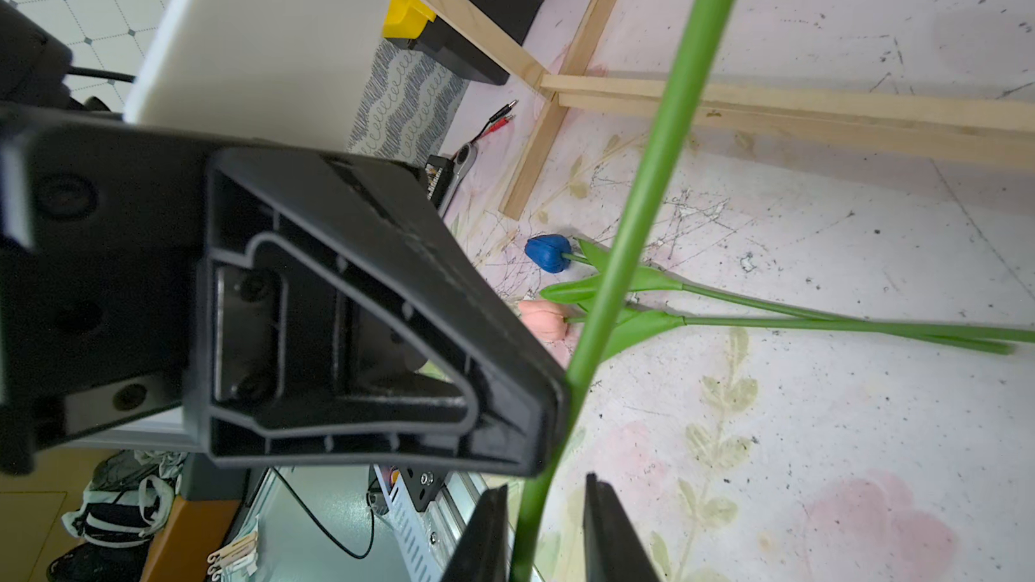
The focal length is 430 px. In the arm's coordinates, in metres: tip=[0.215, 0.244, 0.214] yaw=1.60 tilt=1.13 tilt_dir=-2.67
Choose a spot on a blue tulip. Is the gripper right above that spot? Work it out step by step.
Blue tulip: at (548, 251)
Where the gripper would land: (798, 511)
Error right in the picture ≈ -0.146 m
Error up in the picture ≈ 0.191 m
Picture right, in the arm's axes = (cos(yaw), sin(yaw)) = (cos(1.60), sin(1.60)) = (-0.029, 1.000)
Picture up, in the arm's axes = (-sin(yaw), cos(yaw)) = (-1.000, -0.029)
Move = error right × picture right + error up × picture up = -0.146 × (-0.029, 1.000) + 0.191 × (-1.000, -0.029) = (-0.187, -0.152) m
Goal = tip + move = (0.215, 0.244) + (-0.187, -0.152) = (0.028, 0.092) m
Length of the move = √((-0.187)² + (-0.152)²) = 0.241 m
Lined up (within 0.02 m)? 0.241 ≥ 0.02, so no
